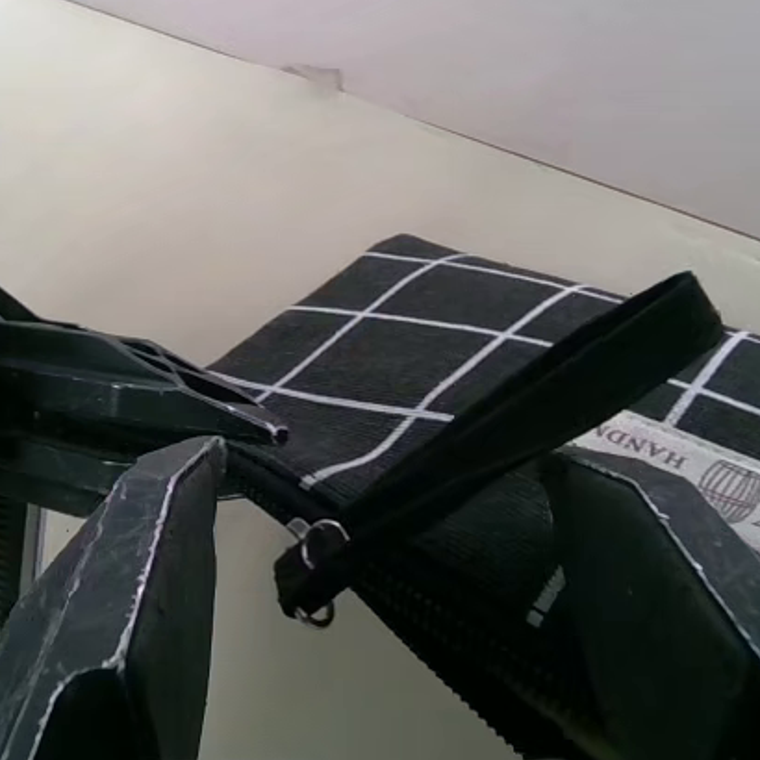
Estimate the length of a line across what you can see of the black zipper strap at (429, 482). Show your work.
Physical size ≈ 6.8 cm
Endpoints: (277, 583), (706, 299)
Size in pixels = √((706 - 277)² + (583 - 299)²) = 514 px
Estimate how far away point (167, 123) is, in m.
0.338
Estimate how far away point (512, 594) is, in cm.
10.4
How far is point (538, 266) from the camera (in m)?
0.218
